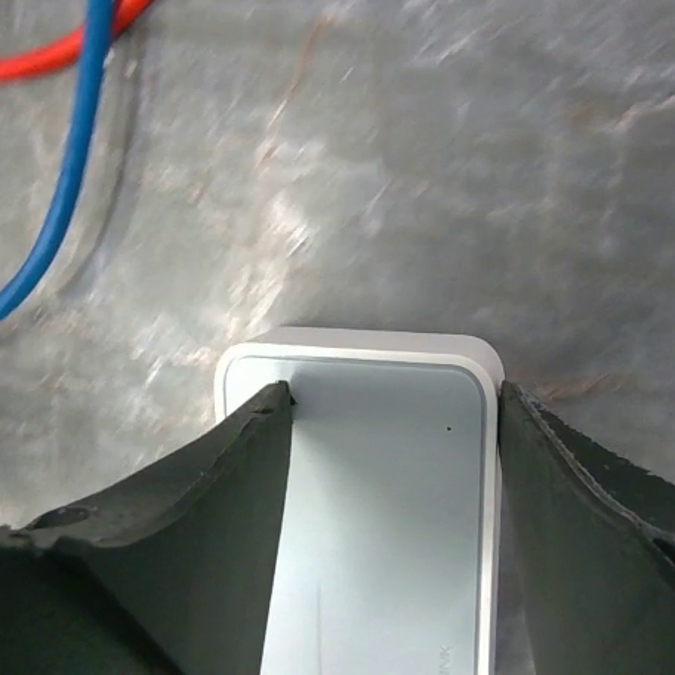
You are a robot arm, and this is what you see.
Is the flat pale grey-white switch box seen at (384, 514) positioned less than 2 inches from the arm's fingertips? (Y/N)
Y

